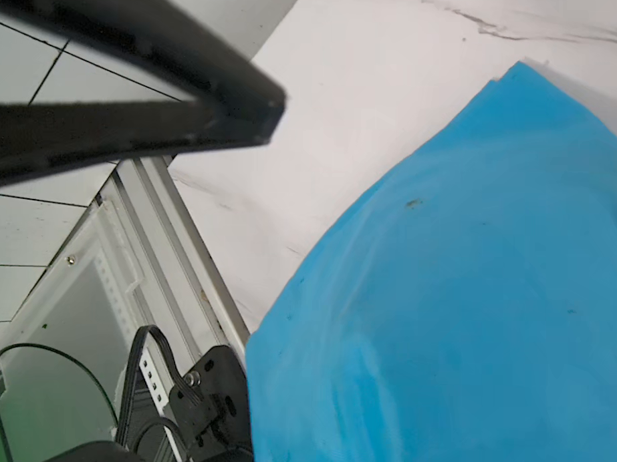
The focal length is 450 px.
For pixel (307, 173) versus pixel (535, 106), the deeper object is pixel (307, 173).
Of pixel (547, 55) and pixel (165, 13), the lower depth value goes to pixel (165, 13).
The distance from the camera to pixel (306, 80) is 0.357 meters.
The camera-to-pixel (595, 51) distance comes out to 0.231 meters.
